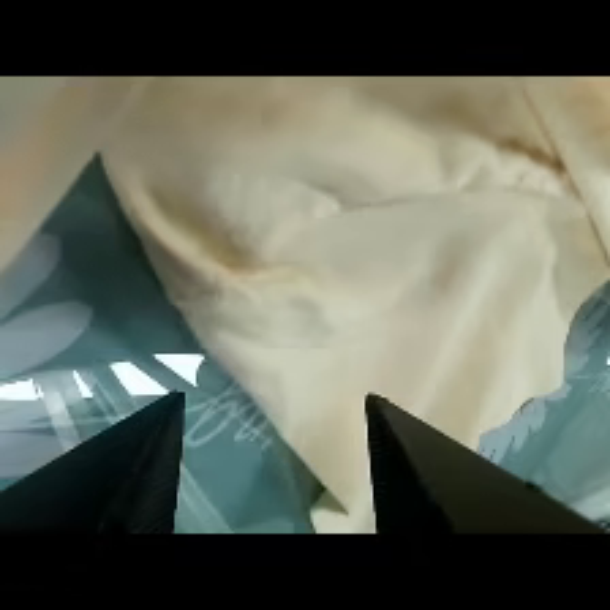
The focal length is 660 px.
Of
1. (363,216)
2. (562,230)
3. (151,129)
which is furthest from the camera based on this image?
(562,230)

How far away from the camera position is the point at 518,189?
24.5cm

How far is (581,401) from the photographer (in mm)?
412

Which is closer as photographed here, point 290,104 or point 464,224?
point 290,104

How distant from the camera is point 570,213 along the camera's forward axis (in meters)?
0.280

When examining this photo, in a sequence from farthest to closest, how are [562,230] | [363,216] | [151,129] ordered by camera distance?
[562,230] → [363,216] → [151,129]

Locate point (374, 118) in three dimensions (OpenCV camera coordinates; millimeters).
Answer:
(25, -55, 182)

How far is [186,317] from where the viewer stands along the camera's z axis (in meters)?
0.173

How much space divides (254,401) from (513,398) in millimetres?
176

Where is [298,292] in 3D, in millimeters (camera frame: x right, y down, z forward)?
(4, -7, 196)

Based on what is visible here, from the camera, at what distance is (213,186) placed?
159mm

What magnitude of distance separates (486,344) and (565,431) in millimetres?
174

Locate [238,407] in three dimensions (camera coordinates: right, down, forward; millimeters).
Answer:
(-14, 29, 204)

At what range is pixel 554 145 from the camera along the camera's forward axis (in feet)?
0.809

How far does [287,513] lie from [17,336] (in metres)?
0.144

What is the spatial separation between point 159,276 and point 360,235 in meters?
0.069

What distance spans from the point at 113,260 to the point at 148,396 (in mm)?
44

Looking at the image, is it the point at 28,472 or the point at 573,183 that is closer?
the point at 28,472

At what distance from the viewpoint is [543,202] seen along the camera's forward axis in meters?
0.262

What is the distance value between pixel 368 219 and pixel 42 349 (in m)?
0.103

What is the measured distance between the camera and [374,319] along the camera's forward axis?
22.6 cm

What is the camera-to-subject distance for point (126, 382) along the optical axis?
17.1 cm

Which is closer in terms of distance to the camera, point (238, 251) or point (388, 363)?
point (238, 251)
